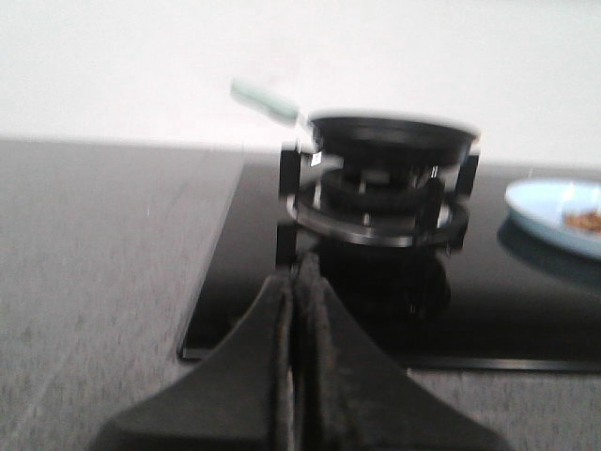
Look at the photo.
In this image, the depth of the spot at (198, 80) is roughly 69.8 cm.
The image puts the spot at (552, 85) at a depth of 71.4 cm.
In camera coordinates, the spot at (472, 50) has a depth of 69.3 cm.
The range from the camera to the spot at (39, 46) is 67.4 cm.
